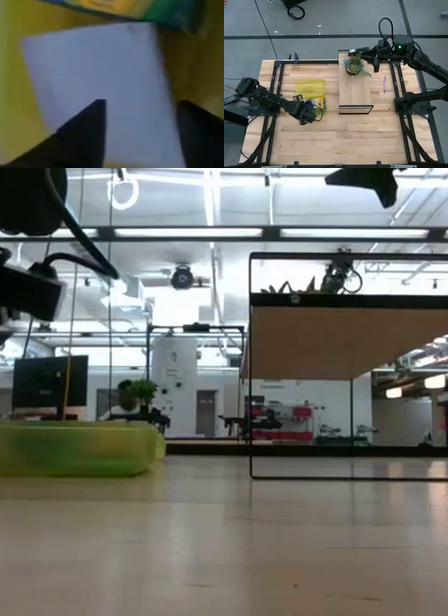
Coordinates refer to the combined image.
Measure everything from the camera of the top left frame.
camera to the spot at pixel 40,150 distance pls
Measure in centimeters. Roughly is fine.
Approximately 7cm.
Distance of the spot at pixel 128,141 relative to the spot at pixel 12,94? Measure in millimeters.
About 98mm apart.
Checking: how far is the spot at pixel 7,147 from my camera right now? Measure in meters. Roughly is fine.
I'd say 0.20m.
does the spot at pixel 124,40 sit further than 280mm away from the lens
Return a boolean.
false
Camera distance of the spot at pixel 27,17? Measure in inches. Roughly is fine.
The camera is 7in from the spot at pixel 27,17.
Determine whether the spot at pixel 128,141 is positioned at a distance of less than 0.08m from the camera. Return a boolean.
false
